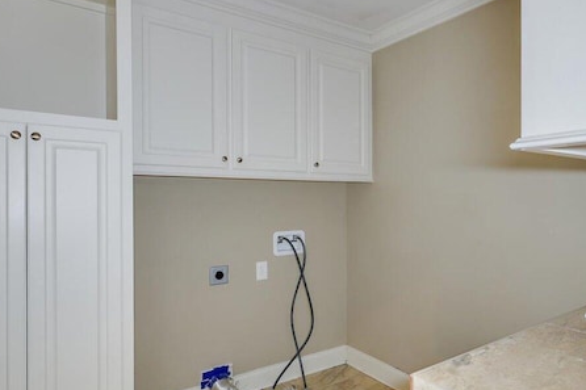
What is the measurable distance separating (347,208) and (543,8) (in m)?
2.08

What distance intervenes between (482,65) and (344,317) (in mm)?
1991

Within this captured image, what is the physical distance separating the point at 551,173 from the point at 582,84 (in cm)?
90

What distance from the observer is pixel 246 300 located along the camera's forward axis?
261 cm

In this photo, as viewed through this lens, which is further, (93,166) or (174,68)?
(174,68)

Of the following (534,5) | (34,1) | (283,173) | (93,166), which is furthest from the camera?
(283,173)

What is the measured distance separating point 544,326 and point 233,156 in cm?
165

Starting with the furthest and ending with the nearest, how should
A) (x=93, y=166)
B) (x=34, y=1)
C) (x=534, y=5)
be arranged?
(x=34, y=1)
(x=93, y=166)
(x=534, y=5)

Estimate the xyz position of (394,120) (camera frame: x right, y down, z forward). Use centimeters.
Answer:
(68, -50, 259)

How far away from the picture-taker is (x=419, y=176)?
2.40m

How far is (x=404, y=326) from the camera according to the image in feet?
8.18

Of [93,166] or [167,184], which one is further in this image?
[167,184]

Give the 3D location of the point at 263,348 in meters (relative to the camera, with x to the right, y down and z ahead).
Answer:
(-0.19, 1.04, 2.67)

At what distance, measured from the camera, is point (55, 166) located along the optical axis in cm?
153

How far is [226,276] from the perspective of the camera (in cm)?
254

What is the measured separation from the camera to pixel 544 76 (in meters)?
1.02

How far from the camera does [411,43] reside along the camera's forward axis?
2471 mm

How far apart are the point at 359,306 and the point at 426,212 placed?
0.95 metres

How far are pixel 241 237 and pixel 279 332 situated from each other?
0.73 meters

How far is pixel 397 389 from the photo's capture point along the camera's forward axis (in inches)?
98.5

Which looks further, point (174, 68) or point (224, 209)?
point (224, 209)

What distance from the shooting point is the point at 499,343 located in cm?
97

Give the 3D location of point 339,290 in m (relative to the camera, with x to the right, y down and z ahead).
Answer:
(0.36, 0.74, 2.97)
